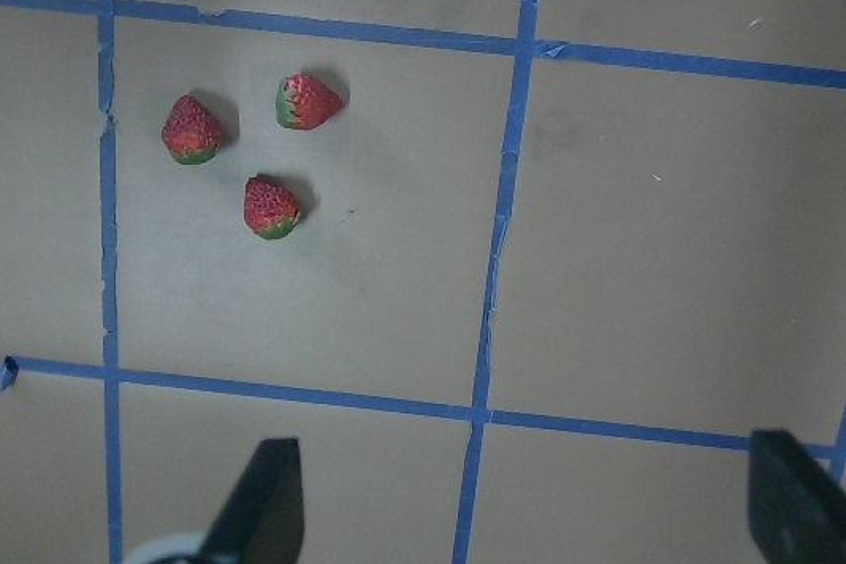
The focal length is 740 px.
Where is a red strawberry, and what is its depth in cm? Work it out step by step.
Location: (306, 103)
Edges: (276, 101), (342, 101)
Span in pixels = 342 − 276 = 66 px
Physical span ≈ 3.9 cm
Distance from the camera = focal length × physical span / span in pixels = 740 × 3.9 / 66 = 43.7 cm
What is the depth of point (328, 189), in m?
0.446
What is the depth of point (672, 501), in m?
0.489
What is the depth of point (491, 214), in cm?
44.5
